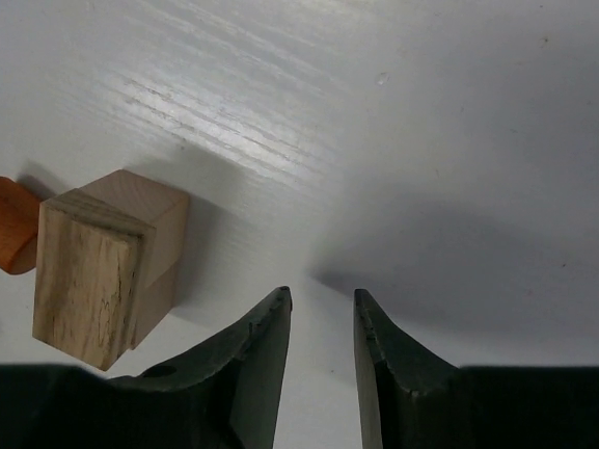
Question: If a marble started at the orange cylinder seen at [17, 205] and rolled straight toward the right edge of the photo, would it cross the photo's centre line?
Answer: yes

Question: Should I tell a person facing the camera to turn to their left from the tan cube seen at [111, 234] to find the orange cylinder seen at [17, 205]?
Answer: no

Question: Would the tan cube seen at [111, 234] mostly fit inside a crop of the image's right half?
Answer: no

